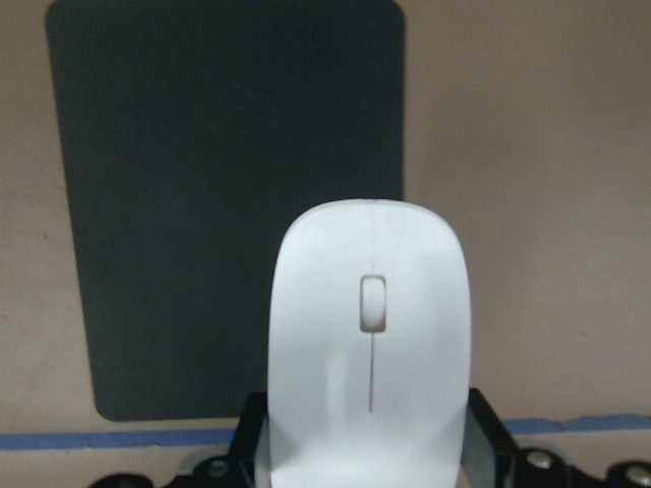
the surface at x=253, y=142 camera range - 221 mm
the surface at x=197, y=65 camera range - 215 mm
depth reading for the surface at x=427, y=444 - 141 mm
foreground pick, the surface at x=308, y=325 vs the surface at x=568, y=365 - the surface at x=308, y=325
